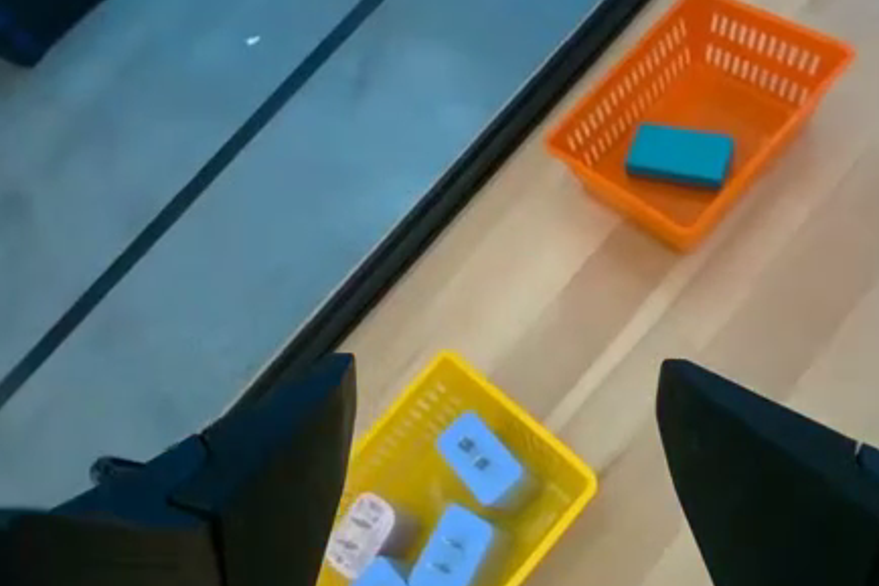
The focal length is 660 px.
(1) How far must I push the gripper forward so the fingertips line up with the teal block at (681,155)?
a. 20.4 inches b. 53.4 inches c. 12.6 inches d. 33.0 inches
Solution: c
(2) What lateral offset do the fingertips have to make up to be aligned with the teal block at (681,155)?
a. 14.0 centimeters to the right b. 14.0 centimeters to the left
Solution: a
